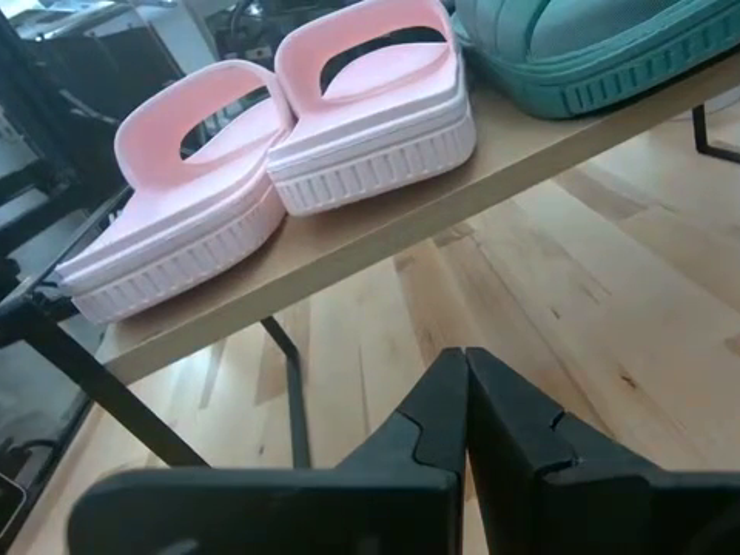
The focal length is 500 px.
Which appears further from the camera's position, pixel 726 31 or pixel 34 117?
pixel 34 117

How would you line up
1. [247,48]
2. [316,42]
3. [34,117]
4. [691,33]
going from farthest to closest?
1. [34,117]
2. [247,48]
3. [316,42]
4. [691,33]

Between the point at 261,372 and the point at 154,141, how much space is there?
0.207 meters

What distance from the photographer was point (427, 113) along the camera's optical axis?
153 mm

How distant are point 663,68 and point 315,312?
0.355 metres

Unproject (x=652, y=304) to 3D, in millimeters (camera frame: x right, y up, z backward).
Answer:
(171, -16, -290)

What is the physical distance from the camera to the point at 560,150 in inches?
6.57

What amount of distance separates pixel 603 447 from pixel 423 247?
16.50 inches

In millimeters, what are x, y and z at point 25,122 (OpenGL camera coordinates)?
(-420, 190, -652)

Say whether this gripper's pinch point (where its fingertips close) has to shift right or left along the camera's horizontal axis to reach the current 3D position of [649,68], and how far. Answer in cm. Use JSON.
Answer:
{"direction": "right", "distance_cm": 7.1}

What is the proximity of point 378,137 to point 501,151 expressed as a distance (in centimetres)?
5.3

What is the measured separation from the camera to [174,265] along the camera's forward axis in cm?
17.5

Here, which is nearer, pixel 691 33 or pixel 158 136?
pixel 691 33

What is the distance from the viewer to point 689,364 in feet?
0.801

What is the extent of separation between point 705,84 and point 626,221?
22.0 centimetres

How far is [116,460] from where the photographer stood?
406 mm

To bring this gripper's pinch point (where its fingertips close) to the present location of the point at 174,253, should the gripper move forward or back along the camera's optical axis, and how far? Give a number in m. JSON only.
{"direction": "forward", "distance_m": 0.065}

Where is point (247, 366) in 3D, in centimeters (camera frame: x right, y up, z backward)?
(-10.3, -7.6, -43.8)

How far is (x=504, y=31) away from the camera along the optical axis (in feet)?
0.633

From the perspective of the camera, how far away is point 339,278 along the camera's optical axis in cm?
18.3

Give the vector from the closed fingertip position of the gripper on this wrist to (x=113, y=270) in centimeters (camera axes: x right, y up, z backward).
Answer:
(-10.4, 2.1, -6.5)

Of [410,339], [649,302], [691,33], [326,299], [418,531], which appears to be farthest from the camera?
[326,299]

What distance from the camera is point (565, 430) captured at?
0.218 feet

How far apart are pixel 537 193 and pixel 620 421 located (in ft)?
0.921

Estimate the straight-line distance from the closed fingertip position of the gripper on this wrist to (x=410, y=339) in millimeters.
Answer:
262

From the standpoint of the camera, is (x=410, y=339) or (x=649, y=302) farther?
(x=410, y=339)

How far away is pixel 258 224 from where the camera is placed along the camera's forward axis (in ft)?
0.635
